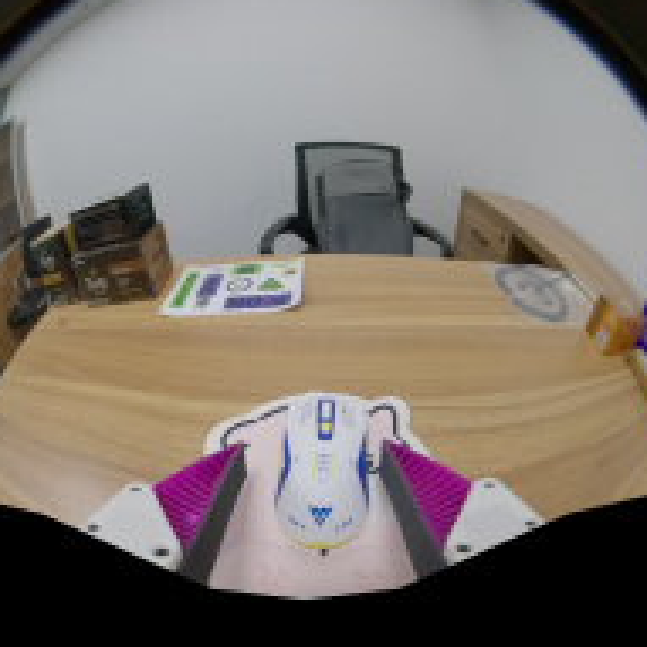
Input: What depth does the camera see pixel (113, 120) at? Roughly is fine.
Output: 105 cm.
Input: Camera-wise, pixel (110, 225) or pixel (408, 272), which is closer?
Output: Pixel (110, 225).
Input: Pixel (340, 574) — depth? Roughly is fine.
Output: 14 cm.
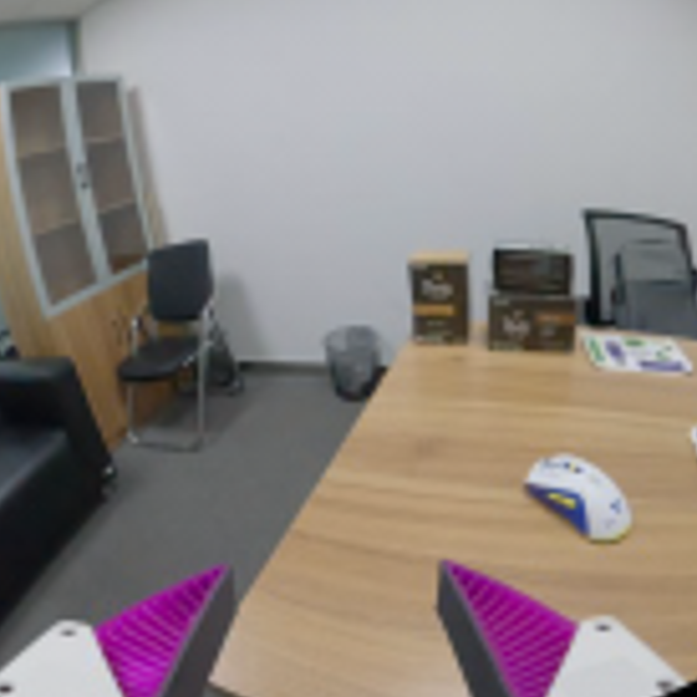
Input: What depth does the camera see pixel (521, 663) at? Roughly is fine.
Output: 8 cm.
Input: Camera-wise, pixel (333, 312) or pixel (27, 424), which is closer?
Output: Pixel (27, 424).
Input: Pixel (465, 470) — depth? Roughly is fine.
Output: 46 cm.
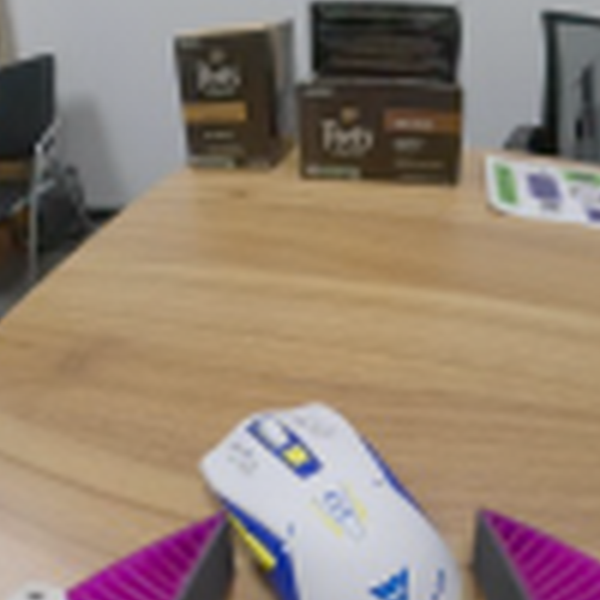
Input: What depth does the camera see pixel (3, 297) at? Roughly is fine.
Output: 179 cm.
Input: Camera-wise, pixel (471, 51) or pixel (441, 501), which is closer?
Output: Pixel (441, 501).
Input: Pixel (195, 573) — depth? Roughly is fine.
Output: 12 cm.
